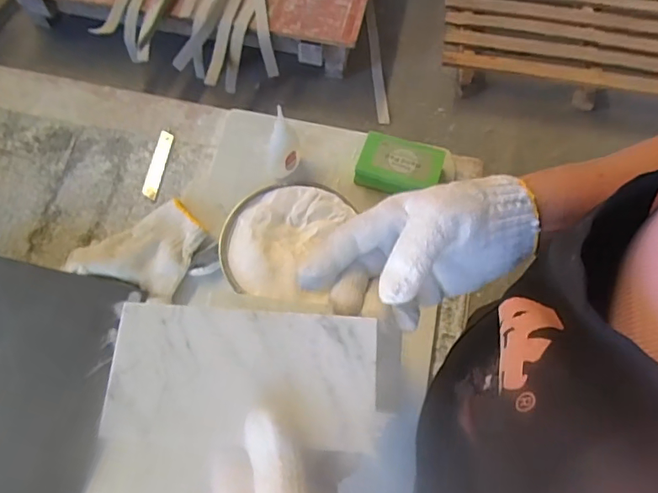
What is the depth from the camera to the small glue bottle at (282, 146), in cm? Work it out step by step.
Opposite edges: (279, 104), (279, 179)
Physical size across the view ≈ 8.2 cm
Apparent size = 179 - 104 = 75 px
Focal length ≈ 500 px
Depth = focal length × physical size / apparent size = 500 × 8.2 / 75 = 54.7 cm
